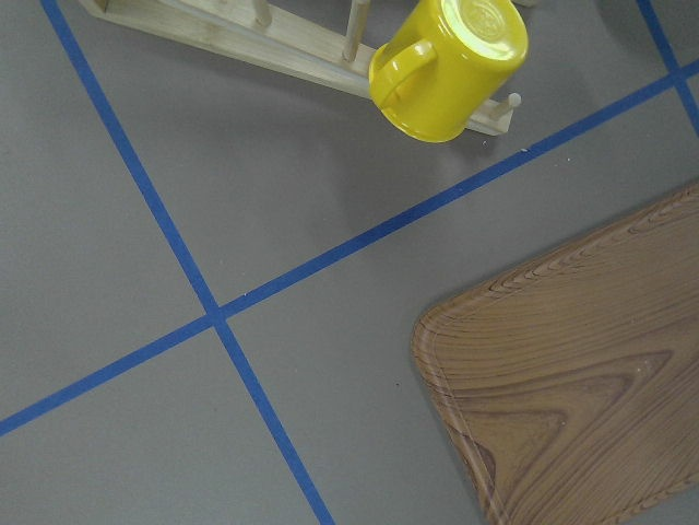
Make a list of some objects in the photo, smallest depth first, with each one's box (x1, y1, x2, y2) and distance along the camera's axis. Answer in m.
yellow mug: [369, 0, 528, 142]; 0.269 m
wooden mug rack: [79, 0, 521, 136]; 0.308 m
brown wooden tray: [413, 184, 699, 525]; 0.383 m

